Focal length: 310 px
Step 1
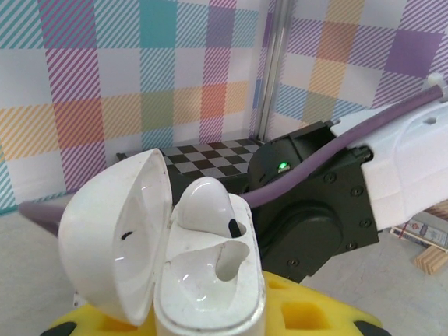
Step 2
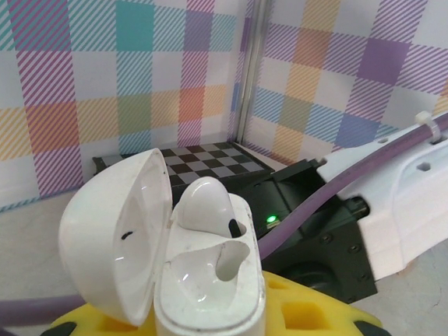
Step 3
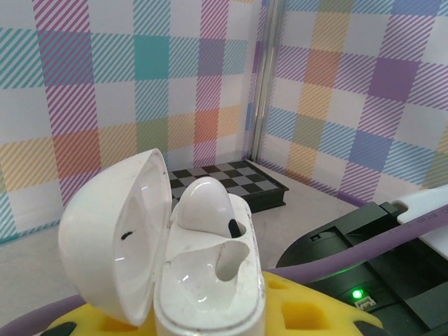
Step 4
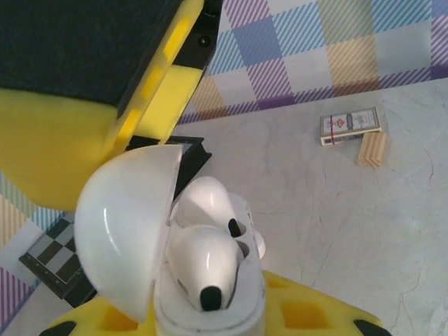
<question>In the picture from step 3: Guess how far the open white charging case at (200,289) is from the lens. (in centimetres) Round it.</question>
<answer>Approximately 5 cm</answer>
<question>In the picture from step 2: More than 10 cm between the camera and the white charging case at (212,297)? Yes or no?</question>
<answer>No</answer>
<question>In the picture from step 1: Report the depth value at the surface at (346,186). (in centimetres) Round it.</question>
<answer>Approximately 16 cm</answer>
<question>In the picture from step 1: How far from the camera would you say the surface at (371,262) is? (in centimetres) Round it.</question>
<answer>Approximately 49 cm</answer>
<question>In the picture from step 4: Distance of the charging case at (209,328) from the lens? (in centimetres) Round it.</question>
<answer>Approximately 5 cm</answer>
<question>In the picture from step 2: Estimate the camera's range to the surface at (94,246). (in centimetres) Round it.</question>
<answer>Approximately 5 cm</answer>
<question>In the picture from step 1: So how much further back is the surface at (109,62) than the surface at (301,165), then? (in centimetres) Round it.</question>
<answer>Approximately 40 cm</answer>
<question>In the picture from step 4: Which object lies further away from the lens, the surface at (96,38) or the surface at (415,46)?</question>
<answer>The surface at (415,46)</answer>
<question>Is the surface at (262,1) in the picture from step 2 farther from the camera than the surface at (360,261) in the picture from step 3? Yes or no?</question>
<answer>Yes</answer>
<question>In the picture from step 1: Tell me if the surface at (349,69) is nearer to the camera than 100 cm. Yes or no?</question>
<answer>Yes</answer>
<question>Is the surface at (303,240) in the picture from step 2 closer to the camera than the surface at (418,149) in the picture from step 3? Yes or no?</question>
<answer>Yes</answer>
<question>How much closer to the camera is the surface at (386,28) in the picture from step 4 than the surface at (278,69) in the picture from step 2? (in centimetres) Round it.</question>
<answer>30 cm</answer>
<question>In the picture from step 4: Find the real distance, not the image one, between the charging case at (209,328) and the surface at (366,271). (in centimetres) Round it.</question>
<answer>Approximately 33 cm</answer>
